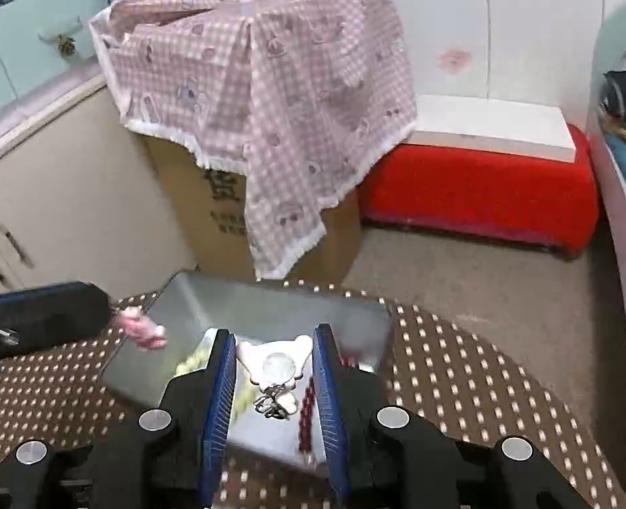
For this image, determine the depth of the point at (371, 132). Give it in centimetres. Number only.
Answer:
110.1
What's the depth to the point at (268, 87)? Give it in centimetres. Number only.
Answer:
71.3
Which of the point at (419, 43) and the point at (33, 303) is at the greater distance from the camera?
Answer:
point at (419, 43)
